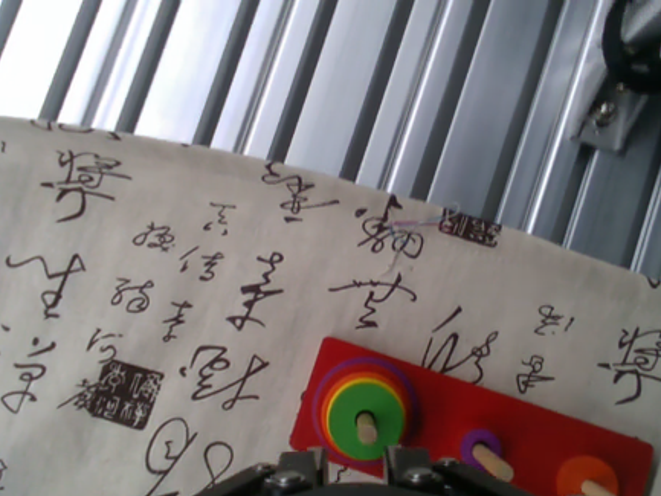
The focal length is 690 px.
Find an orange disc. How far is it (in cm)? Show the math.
Position in the image: (583, 467)
Endpoints: (557, 477), (613, 473)
Apparent size = sqrt((613 - 557)^2 + (477 - 473)^2) = 56 px
Physical size: about 2.8 cm
Depth = focal length * physical size / apparent size = 690 * 2.8 / 56 = 34.5 cm
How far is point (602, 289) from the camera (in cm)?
36.4
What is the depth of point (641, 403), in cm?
36.8
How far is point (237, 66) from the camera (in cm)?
37.7
